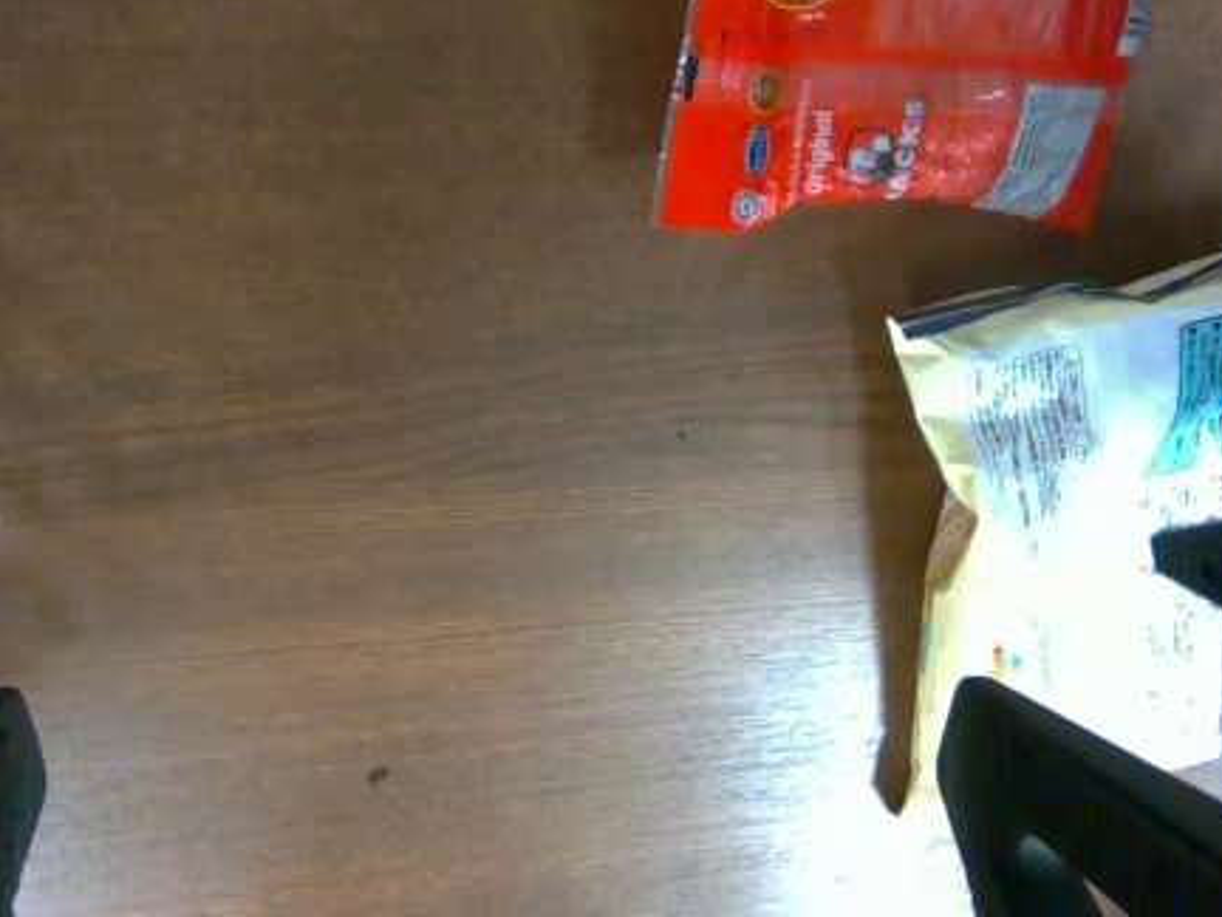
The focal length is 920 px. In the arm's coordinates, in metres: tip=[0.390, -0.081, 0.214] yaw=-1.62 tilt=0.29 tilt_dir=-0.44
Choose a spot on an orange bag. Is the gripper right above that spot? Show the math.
Orange bag: at (912, 41)
Spot straight below the gripper: (422, 382)
Gap right in the picture ≈ 0.141 m
Gap up in the picture ≈ 0.107 m
Picture right, in the arm's axes = (cos(yaw), sin(yaw)) = (cos(-1.62), sin(-1.62)) = (-0.049, -0.999)
Picture up, in the arm's axes = (-sin(yaw), cos(yaw)) = (0.999, -0.049)
Move = gap right × picture right + gap up × picture up = 0.141 × (-0.049, -0.999) + 0.107 × (0.999, -0.049) = (0.100, -0.146) m
Goal = tip + move = (0.390, -0.081) + (0.100, -0.146) = (0.490, -0.227) m
Distance to move = √(0.100² + (-0.146)²) = 0.177 m
Lined up (within 0.02 m)? 0.177 ≥ 0.02, so no
